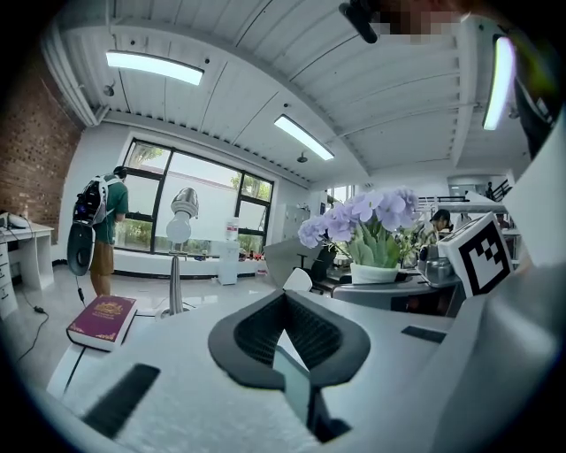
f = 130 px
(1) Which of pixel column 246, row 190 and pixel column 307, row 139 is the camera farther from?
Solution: pixel column 246, row 190
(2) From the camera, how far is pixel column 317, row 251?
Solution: 3.21 meters
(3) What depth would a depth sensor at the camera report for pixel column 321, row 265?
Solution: 2.58 meters
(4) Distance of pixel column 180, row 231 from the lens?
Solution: 0.23 meters
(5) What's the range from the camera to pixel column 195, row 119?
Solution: 1.74 meters
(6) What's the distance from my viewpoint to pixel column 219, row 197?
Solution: 2.82 meters
